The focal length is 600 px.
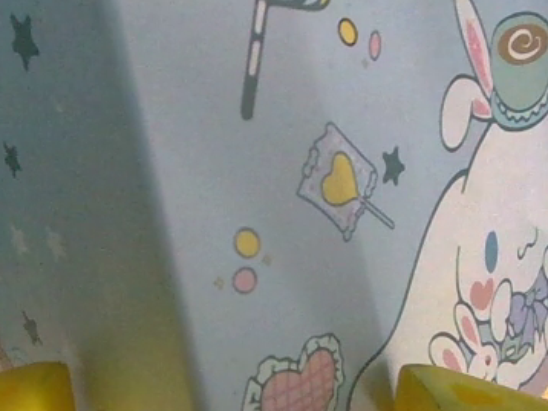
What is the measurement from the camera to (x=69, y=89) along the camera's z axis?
62mm

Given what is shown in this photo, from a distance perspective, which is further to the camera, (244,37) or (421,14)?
(421,14)

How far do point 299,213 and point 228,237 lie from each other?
0.036ft

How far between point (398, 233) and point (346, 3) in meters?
0.034

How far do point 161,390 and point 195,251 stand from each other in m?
0.020

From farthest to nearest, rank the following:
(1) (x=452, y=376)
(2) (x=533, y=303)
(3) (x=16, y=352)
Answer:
(2) (x=533, y=303) > (3) (x=16, y=352) > (1) (x=452, y=376)

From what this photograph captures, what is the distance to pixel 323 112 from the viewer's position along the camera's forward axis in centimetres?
7.3

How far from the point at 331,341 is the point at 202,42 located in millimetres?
43

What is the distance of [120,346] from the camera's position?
0.075m

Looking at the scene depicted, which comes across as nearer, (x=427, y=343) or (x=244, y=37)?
(x=244, y=37)

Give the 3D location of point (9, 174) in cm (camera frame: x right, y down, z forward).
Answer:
(-3.8, -0.4, 8.3)

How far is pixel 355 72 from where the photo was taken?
77mm

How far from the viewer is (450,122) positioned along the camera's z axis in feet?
0.319

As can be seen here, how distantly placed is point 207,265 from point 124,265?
1.0 centimetres

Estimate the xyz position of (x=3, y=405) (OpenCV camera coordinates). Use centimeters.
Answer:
(-3.4, 2.5, 7.3)

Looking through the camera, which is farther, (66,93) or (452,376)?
(452,376)

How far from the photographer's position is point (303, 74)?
7.0cm

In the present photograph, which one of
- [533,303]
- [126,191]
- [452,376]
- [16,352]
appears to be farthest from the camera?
[533,303]

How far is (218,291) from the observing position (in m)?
0.065

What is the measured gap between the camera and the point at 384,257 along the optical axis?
0.087m

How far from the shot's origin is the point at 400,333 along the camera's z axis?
9.3 centimetres

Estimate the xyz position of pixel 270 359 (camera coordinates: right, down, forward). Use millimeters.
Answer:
(-1, 18, 72)
